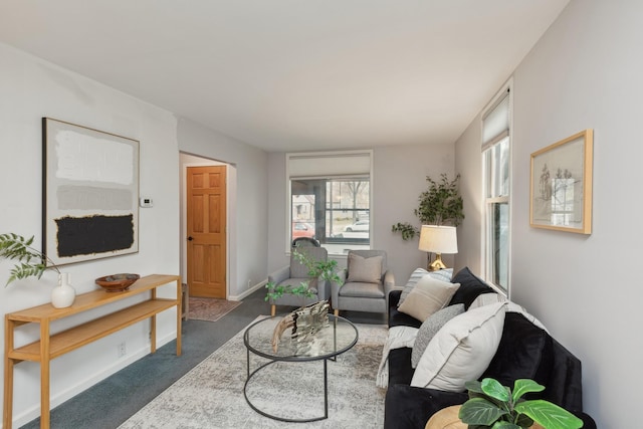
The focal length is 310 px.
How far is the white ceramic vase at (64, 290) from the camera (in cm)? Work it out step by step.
Endpoints: (63, 272), (63, 308)
Actual span ≈ 24.2 cm
Span in the image = 308 − 272 = 36 px
Depth = focal length × actual span ÷ span in the image = 310 × 24.2 ÷ 36 = 208.4 cm
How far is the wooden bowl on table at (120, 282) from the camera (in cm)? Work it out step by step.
Endpoints: (95, 282), (140, 277)
Actual span ≈ 35.4 cm
Span in the image = √((140 − 95)² + (282 − 277)²) = 45 px
Depth = focal length × actual span ÷ span in the image = 310 × 35.4 ÷ 45 = 243.9 cm
